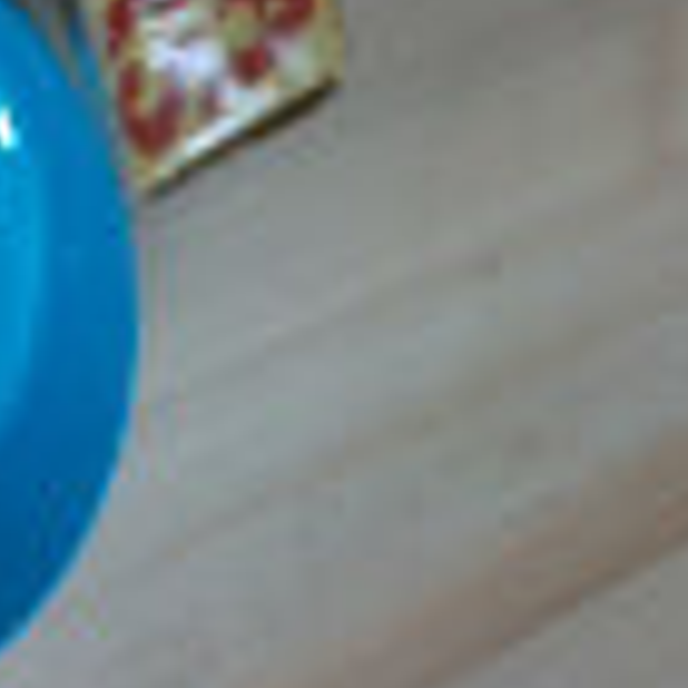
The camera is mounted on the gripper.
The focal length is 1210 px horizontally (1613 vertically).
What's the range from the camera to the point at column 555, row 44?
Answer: 0.344 metres
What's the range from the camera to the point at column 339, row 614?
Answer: 0.370 metres
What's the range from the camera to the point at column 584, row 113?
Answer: 0.353 metres
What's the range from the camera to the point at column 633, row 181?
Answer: 0.367 metres
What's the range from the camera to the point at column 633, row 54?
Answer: 0.354 metres
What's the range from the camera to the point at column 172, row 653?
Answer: 0.351 metres
